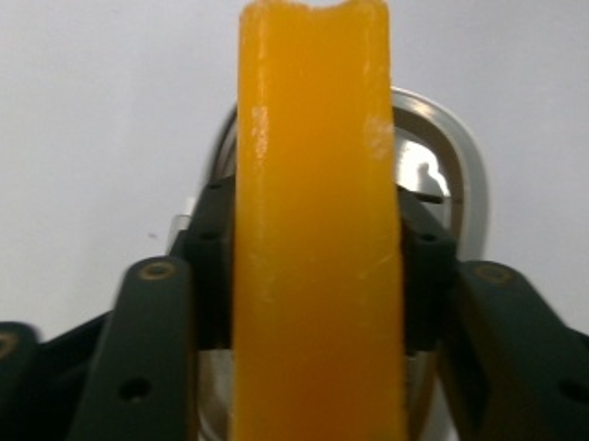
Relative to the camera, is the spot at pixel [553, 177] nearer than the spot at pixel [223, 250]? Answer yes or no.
No.

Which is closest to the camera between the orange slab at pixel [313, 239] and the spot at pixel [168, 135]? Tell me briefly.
The orange slab at pixel [313, 239] sits closer.

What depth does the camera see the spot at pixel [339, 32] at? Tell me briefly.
It's 0.082 m away.

